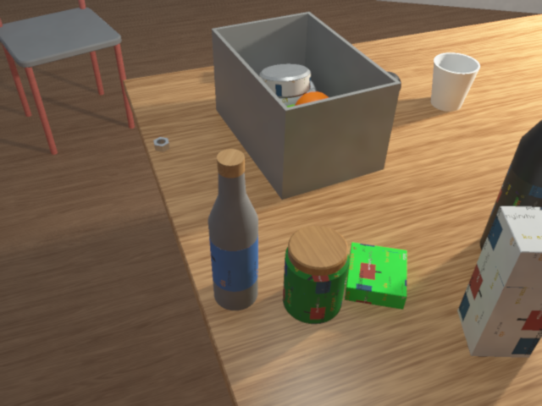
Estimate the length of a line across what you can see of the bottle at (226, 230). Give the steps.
Actual size ≈ 5.8 cm
Edges: (208, 230), (257, 230)
Size in pixels = 257 - 208 = 49 px
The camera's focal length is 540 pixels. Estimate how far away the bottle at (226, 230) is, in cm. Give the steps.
Distance from the camera = focal length · actual size / size in pixels = 540 · 5.8 / 49 = 63.9 cm
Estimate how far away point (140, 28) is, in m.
3.46
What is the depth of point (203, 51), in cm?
323.4
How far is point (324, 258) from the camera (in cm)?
63.3
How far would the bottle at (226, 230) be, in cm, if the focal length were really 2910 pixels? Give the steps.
Distance from the camera = focal length · actual size / size in pixels = 2910 · 5.8 / 49 = 344.4 cm
